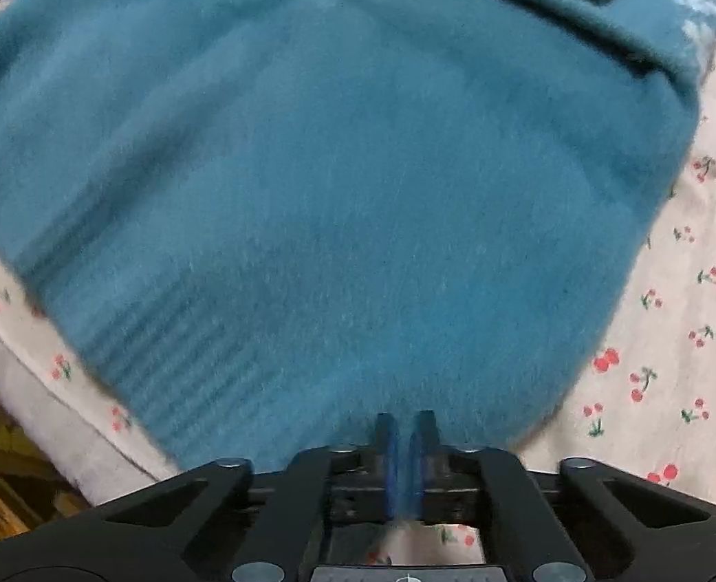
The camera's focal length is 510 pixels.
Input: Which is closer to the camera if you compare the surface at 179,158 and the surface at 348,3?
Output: The surface at 179,158.
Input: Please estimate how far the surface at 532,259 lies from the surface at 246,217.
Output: 11.6 cm.
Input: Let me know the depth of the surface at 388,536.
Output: 16.5 cm.
